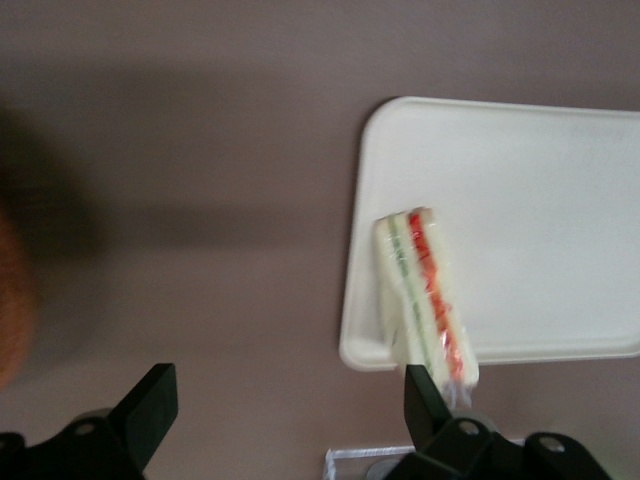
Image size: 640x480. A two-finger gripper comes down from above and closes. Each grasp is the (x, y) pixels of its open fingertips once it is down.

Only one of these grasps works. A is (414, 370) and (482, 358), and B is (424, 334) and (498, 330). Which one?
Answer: A

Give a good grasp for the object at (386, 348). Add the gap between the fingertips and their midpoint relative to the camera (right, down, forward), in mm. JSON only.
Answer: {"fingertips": [[403, 360], [491, 345]], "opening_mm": 67, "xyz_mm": [91, 79, 282]}

